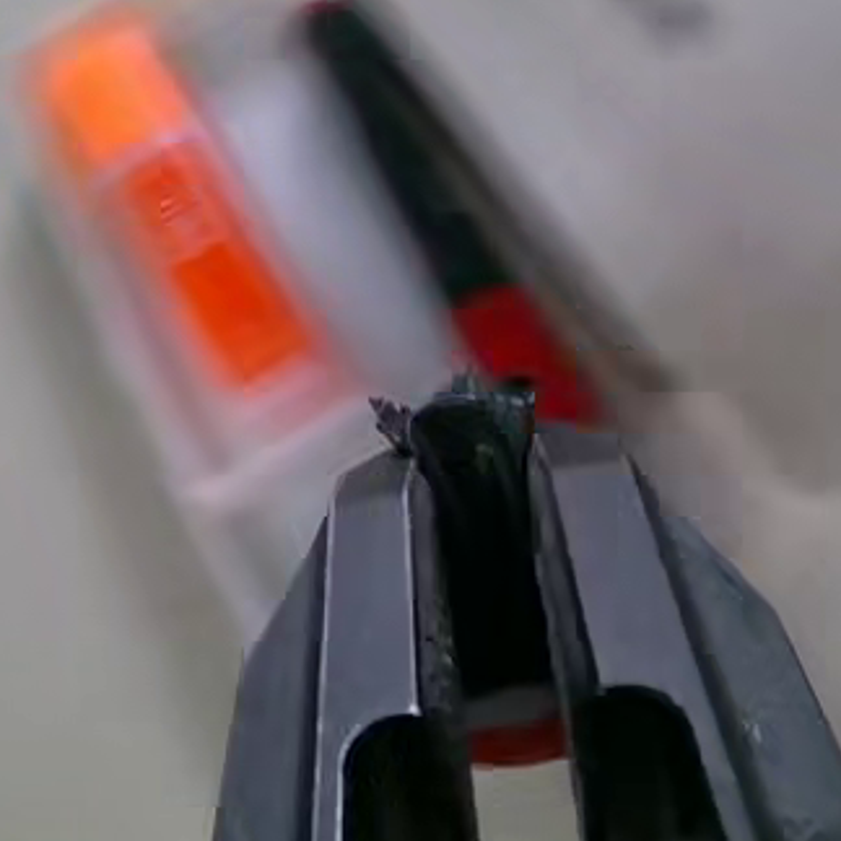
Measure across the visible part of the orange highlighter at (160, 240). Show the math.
Real size ≈ 3.3 cm
Endpoints: (114, 267), (243, 194)
Apparent size = √((243 − 114)² + (267 − 194)²) = 148 px
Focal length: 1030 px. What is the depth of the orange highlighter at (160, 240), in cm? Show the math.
Distance = focal length × real size ÷ apparent size = 1030 × 3.3 ÷ 148 = 23.0 cm
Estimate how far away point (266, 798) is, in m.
0.062
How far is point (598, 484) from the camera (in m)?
0.080
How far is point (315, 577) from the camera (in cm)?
7.9
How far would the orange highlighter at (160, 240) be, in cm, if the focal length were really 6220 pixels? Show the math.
Distance = focal length × real size ÷ apparent size = 6220 × 3.3 ÷ 148 = 138.7 cm
